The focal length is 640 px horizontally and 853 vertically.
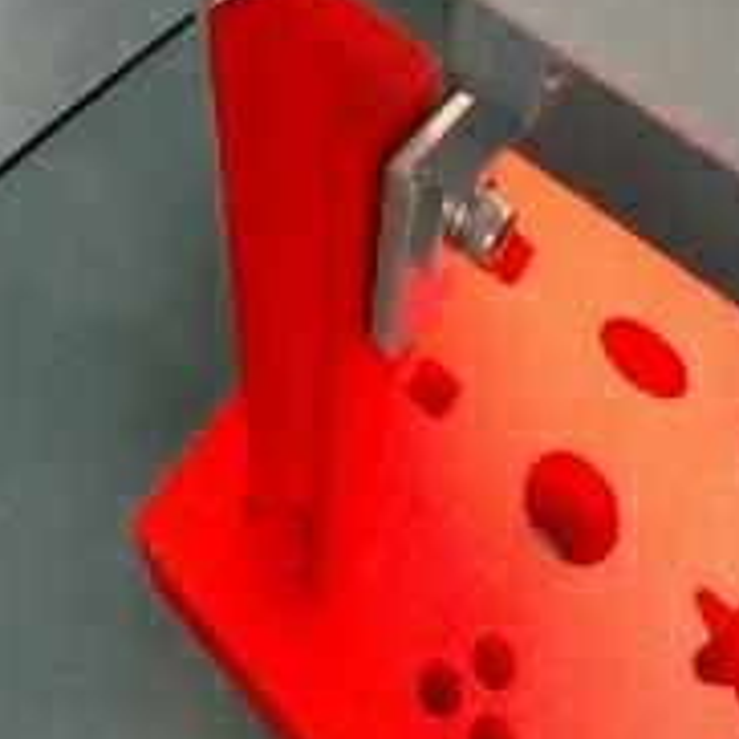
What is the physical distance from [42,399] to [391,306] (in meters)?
0.236

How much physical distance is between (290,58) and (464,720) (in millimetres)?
168

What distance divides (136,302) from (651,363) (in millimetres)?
255

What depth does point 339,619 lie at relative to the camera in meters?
0.222

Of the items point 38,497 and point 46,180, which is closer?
point 38,497

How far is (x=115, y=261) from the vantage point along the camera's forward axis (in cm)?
34.0

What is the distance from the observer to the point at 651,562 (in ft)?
0.807

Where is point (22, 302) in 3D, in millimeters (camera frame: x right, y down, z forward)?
(-186, -27, 321)

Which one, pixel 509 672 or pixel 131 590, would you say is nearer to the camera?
pixel 509 672

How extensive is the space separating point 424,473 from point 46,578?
0.167 meters

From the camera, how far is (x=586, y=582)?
0.785 ft

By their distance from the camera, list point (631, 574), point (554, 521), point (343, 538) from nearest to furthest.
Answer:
point (343, 538) → point (631, 574) → point (554, 521)

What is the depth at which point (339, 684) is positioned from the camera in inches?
8.39

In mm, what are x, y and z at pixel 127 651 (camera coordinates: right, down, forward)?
(-101, 89, 255)

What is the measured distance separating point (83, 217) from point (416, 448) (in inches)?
8.89

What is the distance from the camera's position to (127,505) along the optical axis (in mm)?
282

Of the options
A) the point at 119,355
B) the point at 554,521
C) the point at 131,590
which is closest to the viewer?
the point at 131,590

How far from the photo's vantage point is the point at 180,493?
0.769ft

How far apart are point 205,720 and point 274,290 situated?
0.157m

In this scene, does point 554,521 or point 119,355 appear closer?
point 554,521

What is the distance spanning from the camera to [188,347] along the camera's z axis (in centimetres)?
32.2

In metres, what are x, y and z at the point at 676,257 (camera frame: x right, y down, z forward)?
(0.169, -0.047, 0.370)

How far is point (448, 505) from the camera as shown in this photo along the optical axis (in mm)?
246
